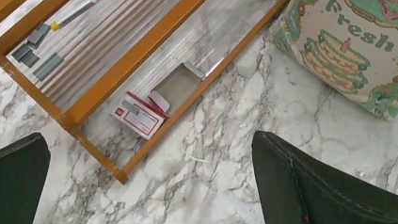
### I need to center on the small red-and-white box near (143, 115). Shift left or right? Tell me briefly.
Hmm, left.

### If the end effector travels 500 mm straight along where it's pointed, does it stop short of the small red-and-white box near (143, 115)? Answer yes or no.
no

